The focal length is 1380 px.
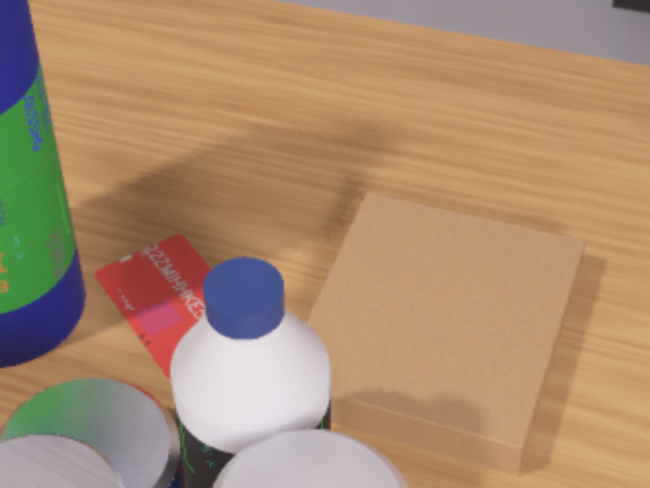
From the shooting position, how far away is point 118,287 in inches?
28.13

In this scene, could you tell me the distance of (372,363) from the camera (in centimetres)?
65.1

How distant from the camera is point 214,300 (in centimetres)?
50.4

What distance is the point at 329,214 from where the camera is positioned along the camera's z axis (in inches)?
29.59

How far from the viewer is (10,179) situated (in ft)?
1.970

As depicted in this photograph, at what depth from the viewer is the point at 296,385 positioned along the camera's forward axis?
0.523 meters
